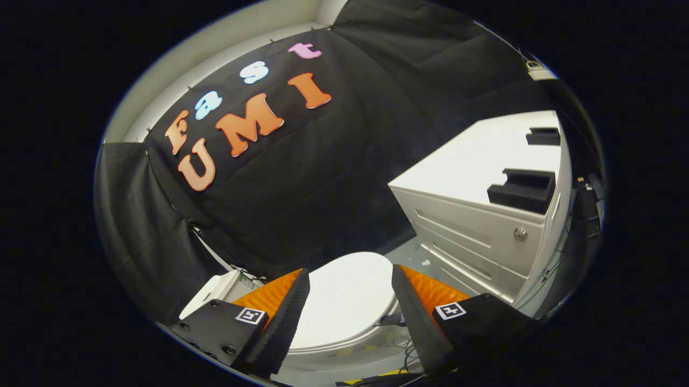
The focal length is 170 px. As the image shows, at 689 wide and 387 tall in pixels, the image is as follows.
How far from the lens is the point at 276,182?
0.75m

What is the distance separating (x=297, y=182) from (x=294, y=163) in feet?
0.33

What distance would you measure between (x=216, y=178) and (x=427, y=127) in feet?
3.71

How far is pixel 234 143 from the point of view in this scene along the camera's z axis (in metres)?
0.67

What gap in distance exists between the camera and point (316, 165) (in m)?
0.75

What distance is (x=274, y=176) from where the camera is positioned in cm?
73.9

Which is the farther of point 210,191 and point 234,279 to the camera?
point 210,191

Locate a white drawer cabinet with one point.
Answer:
(473, 214)

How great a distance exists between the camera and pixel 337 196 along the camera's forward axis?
0.81 metres

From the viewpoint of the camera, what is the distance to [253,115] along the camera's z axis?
0.65m

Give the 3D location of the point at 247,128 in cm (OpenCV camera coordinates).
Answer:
(-48.8, -37.5, 66.5)

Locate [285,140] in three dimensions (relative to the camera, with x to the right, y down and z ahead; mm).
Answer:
(-289, -289, 710)

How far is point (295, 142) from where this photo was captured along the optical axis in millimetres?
719

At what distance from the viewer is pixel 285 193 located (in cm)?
76.6

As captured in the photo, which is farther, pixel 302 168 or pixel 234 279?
pixel 302 168

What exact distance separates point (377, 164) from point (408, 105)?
0.41 m

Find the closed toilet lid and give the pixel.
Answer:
[345, 306]

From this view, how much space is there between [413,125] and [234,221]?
1.08 m
